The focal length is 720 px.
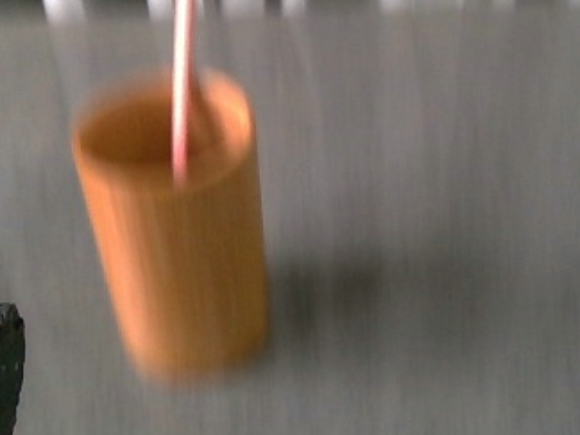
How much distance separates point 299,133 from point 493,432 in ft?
0.78

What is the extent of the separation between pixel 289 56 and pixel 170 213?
0.978ft

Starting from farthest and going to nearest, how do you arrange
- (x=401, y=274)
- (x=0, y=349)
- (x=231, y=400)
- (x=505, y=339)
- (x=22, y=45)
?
(x=22, y=45), (x=401, y=274), (x=505, y=339), (x=231, y=400), (x=0, y=349)

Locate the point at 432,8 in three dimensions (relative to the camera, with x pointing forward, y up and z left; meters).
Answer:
(0.610, 0.182, -0.123)

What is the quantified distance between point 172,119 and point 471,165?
0.21m

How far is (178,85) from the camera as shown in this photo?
32.6cm

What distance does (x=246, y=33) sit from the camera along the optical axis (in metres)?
0.58

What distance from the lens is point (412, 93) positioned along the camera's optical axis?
525 mm

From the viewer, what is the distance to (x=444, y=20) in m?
0.60

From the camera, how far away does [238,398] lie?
34.5 cm

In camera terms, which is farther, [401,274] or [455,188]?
[455,188]

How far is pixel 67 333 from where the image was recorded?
37.3 centimetres

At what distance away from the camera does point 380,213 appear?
43.3cm

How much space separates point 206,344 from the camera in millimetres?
354

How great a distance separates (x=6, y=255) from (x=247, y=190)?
0.18 m

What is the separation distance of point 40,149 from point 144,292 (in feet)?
0.65

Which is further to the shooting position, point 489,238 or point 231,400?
point 489,238

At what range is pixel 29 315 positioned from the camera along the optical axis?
1.252 feet

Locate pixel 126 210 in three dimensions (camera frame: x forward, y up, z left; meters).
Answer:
(0.296, 0.003, 0.068)

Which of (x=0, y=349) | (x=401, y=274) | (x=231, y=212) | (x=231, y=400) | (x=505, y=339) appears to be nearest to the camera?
(x=0, y=349)

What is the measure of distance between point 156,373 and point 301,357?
72mm

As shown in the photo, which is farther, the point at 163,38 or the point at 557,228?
the point at 163,38

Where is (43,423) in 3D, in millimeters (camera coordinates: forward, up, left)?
(337, -97, 116)
